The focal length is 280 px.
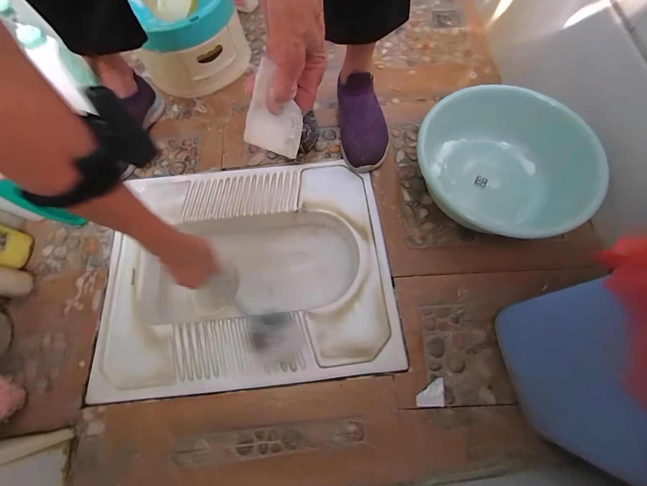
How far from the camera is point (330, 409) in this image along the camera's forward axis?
16.78 inches

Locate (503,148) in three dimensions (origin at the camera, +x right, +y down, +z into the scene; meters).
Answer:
(0.384, -0.201, 0.588)

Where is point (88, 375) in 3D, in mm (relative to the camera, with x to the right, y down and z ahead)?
(-389, 219, 457)

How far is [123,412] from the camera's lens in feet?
1.40

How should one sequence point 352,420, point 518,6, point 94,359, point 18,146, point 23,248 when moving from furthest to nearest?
point 518,6, point 23,248, point 94,359, point 352,420, point 18,146

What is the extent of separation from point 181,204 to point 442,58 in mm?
793

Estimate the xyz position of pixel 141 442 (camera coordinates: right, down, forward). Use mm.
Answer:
(-273, 298, 412)

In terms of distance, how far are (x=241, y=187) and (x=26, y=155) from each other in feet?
1.31

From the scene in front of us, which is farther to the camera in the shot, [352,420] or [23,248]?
[23,248]

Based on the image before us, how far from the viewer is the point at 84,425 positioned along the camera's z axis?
0.42 meters

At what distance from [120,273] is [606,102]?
3.082ft

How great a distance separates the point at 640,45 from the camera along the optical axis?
433mm

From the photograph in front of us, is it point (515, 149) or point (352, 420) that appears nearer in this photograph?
point (352, 420)

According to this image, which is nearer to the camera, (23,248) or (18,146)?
(18,146)

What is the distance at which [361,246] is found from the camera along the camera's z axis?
1.702 ft

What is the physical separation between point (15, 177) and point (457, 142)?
2.148 feet

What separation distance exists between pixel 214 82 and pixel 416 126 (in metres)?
0.55

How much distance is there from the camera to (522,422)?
404 millimetres

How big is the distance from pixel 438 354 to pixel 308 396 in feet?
0.72

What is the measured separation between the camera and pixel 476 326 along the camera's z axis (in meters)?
0.46

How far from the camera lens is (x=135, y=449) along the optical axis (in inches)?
16.13

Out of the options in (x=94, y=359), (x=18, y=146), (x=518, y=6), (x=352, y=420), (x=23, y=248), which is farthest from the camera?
(x=518, y=6)

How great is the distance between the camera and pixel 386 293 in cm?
48.6
